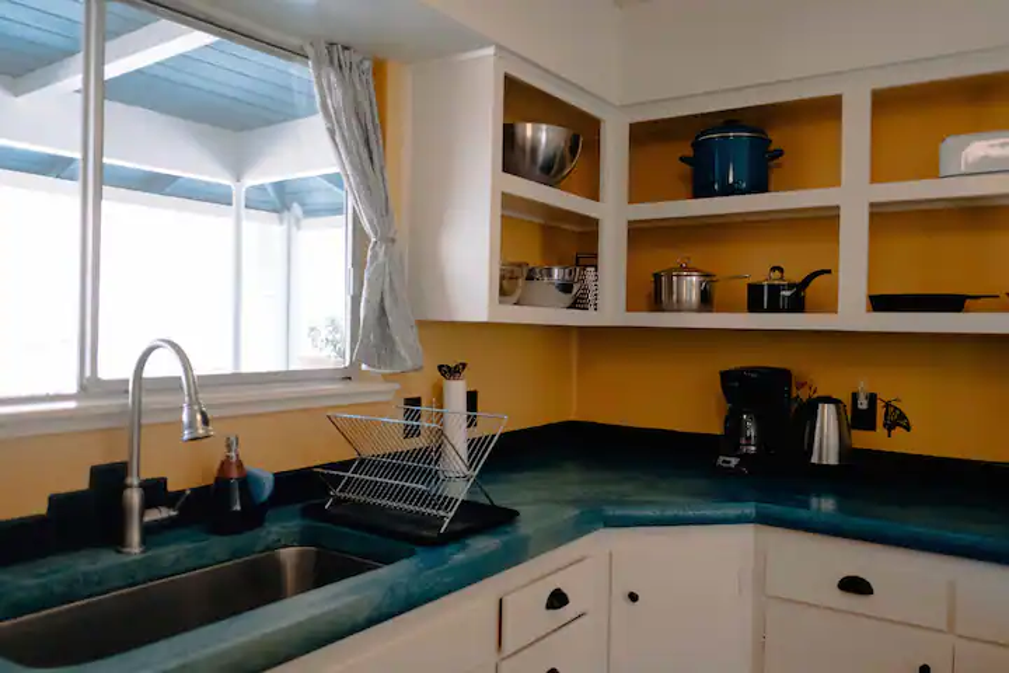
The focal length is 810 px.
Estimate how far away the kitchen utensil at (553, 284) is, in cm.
244.1
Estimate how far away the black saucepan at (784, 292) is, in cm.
251.8
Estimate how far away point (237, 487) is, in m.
1.722
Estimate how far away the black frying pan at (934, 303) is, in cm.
225.9
